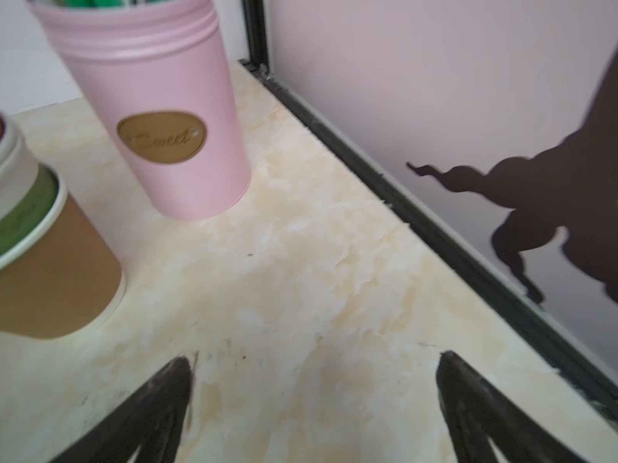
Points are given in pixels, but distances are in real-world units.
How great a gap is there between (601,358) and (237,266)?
31.7 centimetres

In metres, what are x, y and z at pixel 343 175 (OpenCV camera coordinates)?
(0.038, -0.059, 0.286)

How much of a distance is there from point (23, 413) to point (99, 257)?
0.10 metres

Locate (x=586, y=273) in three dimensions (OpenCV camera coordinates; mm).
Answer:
(221, 31, 205)

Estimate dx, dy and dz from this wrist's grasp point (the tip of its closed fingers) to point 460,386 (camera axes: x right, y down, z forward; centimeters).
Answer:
(4.8, 0.0, -1.2)

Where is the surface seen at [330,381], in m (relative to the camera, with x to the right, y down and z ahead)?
(0.014, 0.092, 0.176)

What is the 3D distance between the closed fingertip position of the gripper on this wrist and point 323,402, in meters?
0.09

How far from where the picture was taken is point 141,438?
0.242 feet

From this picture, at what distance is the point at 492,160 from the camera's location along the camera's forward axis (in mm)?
228

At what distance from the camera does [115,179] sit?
11.13 inches

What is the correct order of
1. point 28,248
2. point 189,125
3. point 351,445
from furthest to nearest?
point 189,125 > point 351,445 > point 28,248

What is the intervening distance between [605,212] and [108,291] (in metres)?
0.36

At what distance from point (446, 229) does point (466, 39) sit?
0.18 meters

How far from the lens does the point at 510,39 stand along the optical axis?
0.590 ft

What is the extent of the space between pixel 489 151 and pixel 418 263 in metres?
0.12

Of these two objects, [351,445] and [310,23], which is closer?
[351,445]

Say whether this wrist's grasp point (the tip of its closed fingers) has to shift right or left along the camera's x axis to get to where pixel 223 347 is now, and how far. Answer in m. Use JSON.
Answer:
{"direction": "left", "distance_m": 0.060}

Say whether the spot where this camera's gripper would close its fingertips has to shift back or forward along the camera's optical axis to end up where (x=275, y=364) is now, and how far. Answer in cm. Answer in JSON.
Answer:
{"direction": "forward", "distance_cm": 8.5}

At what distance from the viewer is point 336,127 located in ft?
1.34

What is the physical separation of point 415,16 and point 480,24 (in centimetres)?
6.3

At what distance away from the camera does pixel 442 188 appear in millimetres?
287

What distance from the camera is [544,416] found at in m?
0.16

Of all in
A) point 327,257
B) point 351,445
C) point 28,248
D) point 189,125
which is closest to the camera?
point 28,248

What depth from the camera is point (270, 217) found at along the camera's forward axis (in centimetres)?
25.3

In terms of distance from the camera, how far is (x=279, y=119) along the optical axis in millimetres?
349

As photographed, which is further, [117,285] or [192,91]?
[117,285]

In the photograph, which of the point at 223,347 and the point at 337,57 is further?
the point at 337,57
